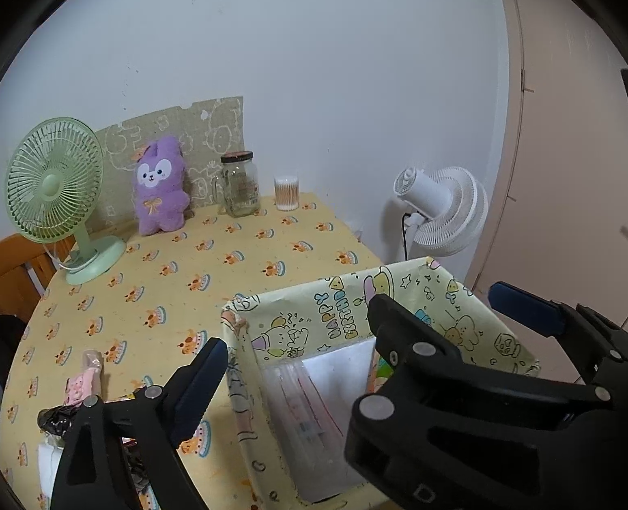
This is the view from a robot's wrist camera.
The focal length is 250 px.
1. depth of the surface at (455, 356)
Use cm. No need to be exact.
approx. 6 cm
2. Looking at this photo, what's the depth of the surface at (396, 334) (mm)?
approx. 82 mm
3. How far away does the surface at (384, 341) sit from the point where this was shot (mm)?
approx. 83 mm
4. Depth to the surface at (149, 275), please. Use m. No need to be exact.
approx. 0.36 m
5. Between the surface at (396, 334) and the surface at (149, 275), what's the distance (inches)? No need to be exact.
approx. 16 in
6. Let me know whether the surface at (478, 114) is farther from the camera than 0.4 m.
yep
